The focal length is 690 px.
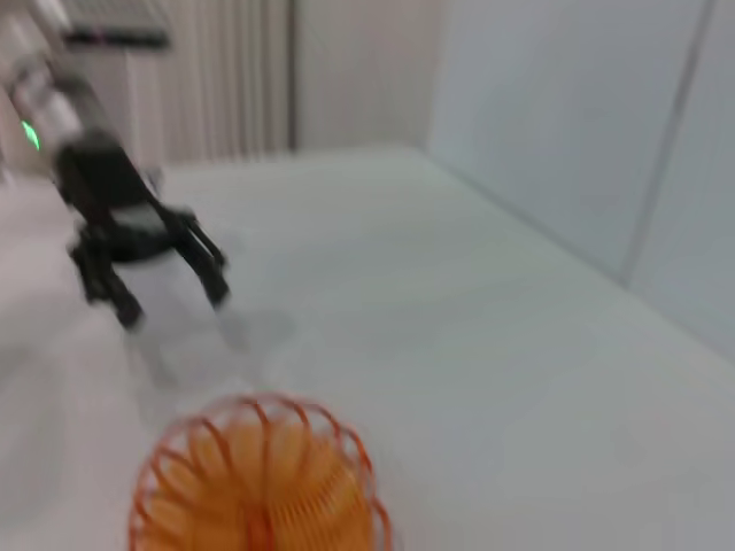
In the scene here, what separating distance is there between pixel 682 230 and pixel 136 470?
0.476 m

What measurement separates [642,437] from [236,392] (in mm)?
282

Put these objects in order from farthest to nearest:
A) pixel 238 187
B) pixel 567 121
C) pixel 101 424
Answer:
pixel 238 187
pixel 567 121
pixel 101 424

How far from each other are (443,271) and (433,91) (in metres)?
0.390

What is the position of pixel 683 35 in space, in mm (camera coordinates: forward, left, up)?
(580, -255, 200)

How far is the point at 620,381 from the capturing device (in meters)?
0.530

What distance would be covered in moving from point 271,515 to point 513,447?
16.5 centimetres

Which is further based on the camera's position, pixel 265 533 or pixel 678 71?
pixel 678 71

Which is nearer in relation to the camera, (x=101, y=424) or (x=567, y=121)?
(x=101, y=424)

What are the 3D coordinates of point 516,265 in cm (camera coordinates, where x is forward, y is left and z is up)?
(69.9, -14.2, 1.1)

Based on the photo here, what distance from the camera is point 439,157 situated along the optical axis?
3.207ft

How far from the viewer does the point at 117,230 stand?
0.443 meters

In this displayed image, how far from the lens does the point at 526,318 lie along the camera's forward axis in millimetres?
607

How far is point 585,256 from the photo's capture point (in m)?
0.721

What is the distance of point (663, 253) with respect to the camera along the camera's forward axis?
0.628 metres

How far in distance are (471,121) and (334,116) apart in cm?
53.5

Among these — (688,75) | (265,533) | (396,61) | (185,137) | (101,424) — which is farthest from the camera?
(185,137)

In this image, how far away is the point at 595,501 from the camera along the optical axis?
0.418m

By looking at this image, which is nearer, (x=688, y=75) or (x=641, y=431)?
(x=641, y=431)

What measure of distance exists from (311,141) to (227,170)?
25.31 inches

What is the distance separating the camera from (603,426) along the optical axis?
1.577ft

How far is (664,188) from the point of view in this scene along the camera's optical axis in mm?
619

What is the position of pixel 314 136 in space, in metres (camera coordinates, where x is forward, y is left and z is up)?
(1.502, 0.131, 0.304)
